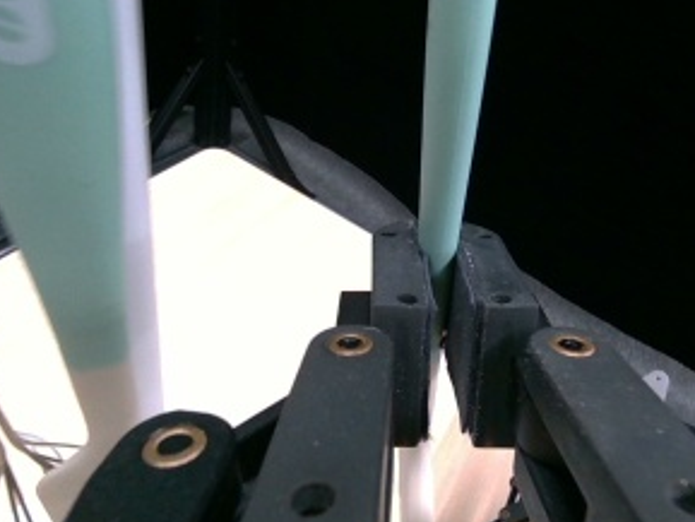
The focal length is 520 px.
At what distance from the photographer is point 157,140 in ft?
4.834

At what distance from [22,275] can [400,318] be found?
1.632 ft

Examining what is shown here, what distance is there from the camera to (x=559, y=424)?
0.064 metres

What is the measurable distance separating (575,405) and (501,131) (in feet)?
3.604

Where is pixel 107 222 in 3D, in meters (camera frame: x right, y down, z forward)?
(-0.034, -0.006, 0.079)

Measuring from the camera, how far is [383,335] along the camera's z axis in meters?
0.078

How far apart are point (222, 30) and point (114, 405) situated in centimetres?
145.7

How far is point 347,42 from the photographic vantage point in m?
1.349

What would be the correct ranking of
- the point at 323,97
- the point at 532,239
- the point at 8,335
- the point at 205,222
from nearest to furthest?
the point at 8,335 < the point at 205,222 < the point at 532,239 < the point at 323,97

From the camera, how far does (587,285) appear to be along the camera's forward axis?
116.4 cm

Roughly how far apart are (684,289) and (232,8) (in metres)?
1.285

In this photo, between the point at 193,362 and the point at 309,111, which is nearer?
the point at 193,362

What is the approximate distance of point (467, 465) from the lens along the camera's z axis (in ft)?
1.431

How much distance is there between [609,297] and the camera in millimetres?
1150

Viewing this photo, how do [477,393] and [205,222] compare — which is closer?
[477,393]

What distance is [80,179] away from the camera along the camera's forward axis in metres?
0.073

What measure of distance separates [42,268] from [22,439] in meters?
0.379

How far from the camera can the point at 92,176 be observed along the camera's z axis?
0.074 meters

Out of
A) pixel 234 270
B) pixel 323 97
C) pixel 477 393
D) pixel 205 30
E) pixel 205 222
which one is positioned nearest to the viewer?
pixel 477 393

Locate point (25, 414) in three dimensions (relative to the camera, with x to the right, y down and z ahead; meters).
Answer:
(-0.233, 0.112, 0.401)

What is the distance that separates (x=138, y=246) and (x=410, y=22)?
126.1 cm

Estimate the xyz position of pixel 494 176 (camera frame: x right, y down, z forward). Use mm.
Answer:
(330, -188, 1145)
